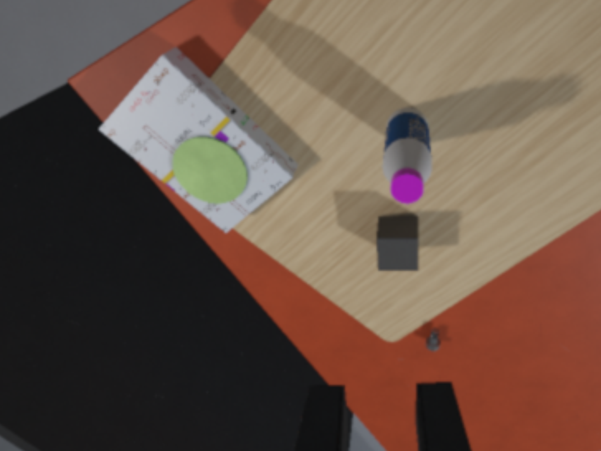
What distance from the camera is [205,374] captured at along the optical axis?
863mm

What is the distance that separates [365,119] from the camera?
0.535 metres

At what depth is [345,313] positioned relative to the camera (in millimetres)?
711

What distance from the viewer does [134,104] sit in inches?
21.52

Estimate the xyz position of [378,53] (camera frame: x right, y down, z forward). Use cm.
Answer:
(8.4, -18.1, 49.2)

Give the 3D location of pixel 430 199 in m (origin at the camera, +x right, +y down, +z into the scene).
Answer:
(0.163, -0.033, 0.575)

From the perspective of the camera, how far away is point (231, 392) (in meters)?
0.900

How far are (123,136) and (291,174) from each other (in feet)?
0.623

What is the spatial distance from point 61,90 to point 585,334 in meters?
0.907

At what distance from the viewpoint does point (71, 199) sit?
77.6 centimetres

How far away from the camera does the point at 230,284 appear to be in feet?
3.322

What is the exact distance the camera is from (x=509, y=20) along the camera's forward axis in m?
0.446
